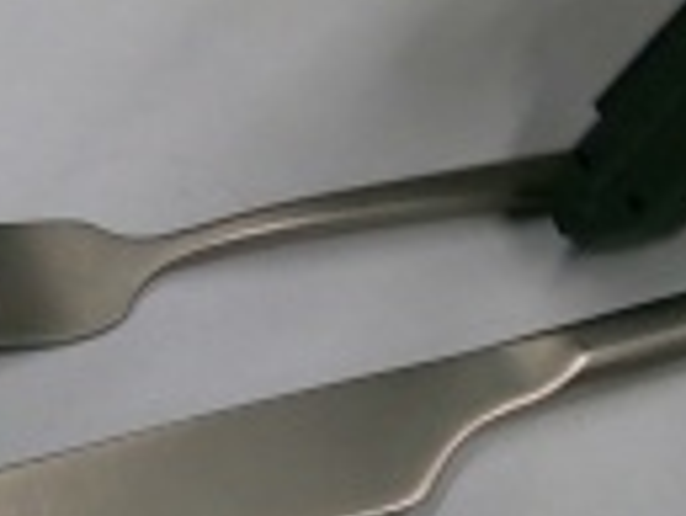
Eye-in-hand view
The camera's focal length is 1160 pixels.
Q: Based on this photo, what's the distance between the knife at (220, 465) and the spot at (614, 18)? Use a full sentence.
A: Between the knife at (220, 465) and the spot at (614, 18), the distance is 14.8cm.
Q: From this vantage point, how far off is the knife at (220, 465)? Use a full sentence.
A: The range from the camera to the knife at (220, 465) is 16.2cm.
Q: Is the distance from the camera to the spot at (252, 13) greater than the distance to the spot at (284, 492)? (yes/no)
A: Yes
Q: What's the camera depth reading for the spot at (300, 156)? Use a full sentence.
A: The distance from the camera to the spot at (300, 156) is 20.8cm.
